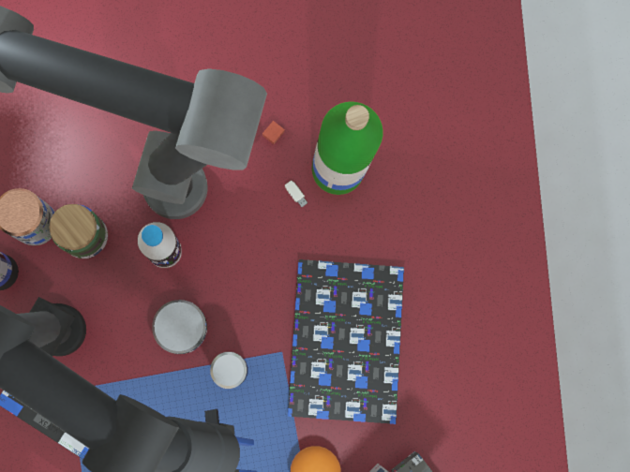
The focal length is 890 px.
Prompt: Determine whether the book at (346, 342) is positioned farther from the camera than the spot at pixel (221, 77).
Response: yes

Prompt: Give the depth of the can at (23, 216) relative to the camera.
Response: 134 cm

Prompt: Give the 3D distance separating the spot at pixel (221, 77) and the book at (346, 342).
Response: 61 cm

